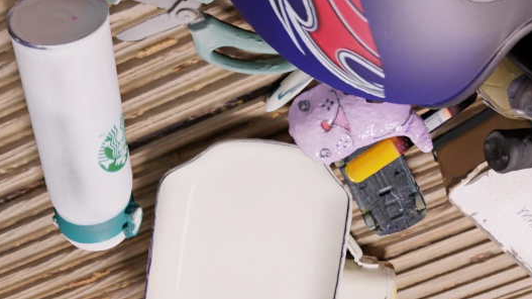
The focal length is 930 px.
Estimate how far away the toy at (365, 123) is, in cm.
71.8
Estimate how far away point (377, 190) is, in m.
0.756
